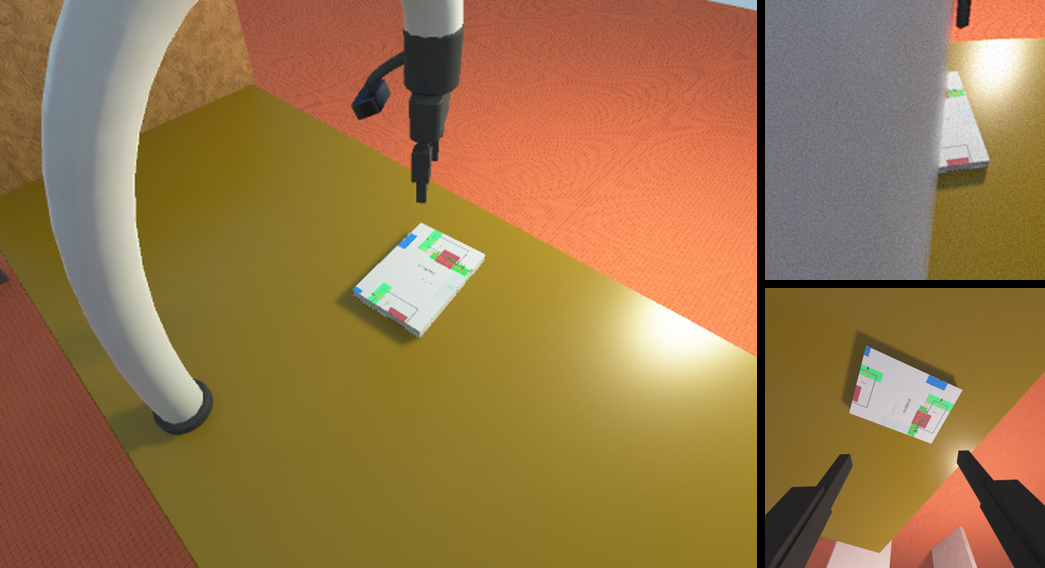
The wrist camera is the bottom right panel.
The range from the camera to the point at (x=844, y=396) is 14 in.
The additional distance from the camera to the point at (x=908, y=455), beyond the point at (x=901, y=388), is 4 in.
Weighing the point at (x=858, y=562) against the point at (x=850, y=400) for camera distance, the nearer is the point at (x=850, y=400).
